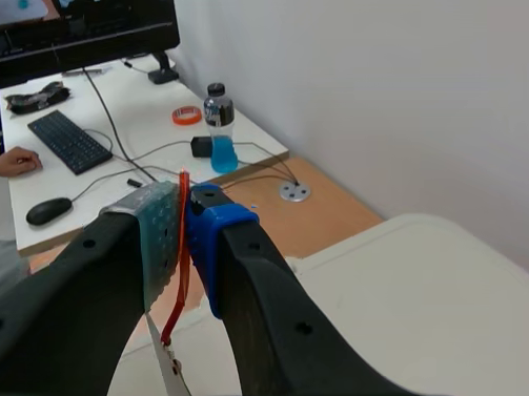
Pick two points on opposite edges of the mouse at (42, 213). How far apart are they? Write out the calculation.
Real size: about 10.6 cm
Endpoints: (27, 221), (69, 200)
Size in pixels = sqrt((69 - 27)^2 + (221 - 200)^2) = 47 px
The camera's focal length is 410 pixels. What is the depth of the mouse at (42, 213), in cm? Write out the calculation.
Depth = focal length * real size / size in pixels = 410 * 10.6 / 47 = 92.5 cm
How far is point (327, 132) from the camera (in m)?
0.951
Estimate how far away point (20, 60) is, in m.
1.199
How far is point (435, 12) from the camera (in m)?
0.594
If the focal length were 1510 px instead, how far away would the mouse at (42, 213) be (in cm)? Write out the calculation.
Depth = focal length * real size / size in pixels = 1510 * 10.6 / 47 = 340.6 cm
